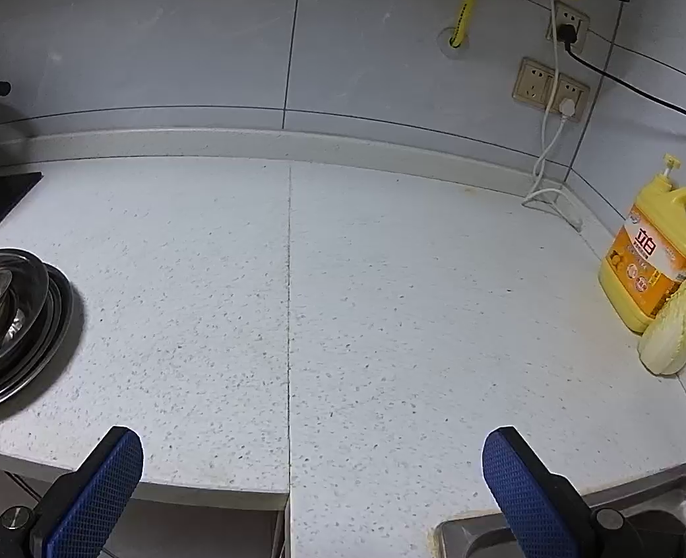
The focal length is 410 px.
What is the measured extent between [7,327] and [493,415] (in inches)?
16.75

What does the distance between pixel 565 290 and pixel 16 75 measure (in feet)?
3.07

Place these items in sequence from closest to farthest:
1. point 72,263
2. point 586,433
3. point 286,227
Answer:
point 586,433
point 72,263
point 286,227

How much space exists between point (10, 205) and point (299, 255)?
0.44m

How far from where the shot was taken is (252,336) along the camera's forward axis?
0.34 m

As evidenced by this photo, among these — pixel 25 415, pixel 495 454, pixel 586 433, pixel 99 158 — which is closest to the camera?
pixel 495 454

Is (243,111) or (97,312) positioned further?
(243,111)

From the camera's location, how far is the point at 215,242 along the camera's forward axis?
43.9cm

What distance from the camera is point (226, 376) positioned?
30.3cm

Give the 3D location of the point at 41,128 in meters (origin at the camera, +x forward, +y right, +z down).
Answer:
(0.533, -0.523, -0.285)

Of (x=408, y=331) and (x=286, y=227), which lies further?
(x=286, y=227)

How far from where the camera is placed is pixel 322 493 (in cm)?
24.3

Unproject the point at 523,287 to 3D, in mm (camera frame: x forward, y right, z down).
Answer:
(481, 231, 7)

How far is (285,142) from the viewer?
0.63m

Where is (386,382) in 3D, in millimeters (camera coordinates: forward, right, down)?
(328, 37, 85)

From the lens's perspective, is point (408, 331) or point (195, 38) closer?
point (408, 331)

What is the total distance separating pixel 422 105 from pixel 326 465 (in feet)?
1.87

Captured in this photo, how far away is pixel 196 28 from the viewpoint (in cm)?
49.5

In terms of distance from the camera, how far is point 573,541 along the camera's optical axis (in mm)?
59

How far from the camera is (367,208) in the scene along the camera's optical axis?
55.5 cm

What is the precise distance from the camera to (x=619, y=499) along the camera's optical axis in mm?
256

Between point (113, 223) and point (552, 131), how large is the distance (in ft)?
2.44

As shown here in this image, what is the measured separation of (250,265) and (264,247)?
0.123 ft
